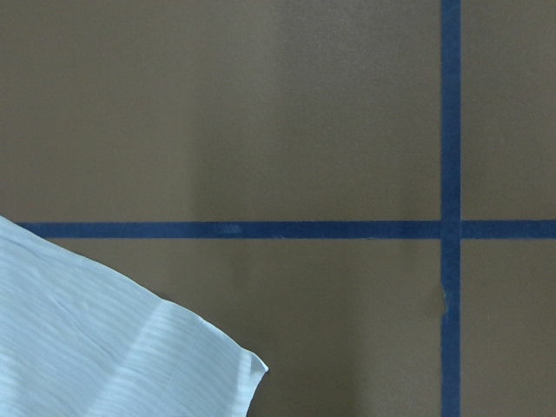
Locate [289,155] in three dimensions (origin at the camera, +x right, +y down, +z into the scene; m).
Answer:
(0.006, -0.029, 0.226)

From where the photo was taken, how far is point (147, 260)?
0.794 feet

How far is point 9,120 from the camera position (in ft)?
0.835

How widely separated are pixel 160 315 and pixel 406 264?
14.5cm

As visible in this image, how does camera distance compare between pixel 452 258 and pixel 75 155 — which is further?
pixel 75 155

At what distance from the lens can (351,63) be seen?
0.219 m

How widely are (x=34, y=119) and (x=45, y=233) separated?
0.072m

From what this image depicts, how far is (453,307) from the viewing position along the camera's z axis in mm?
214

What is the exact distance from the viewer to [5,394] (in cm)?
25.3

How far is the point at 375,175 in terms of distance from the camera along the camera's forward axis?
21.9 cm

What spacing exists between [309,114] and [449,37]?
8.3cm

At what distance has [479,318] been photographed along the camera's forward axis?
21.2 cm

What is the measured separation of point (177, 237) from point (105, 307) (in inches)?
2.51

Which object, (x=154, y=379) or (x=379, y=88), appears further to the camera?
(x=154, y=379)

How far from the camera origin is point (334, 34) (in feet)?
0.723

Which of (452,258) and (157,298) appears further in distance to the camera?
(157,298)

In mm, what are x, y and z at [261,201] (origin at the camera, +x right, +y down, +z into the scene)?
(-10, -3, 230)

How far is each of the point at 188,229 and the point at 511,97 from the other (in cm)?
19.0

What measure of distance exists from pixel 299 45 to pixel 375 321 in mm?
159

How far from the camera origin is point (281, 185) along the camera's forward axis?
0.228 m

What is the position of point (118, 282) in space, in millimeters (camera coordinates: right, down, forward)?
(-98, 46, 244)
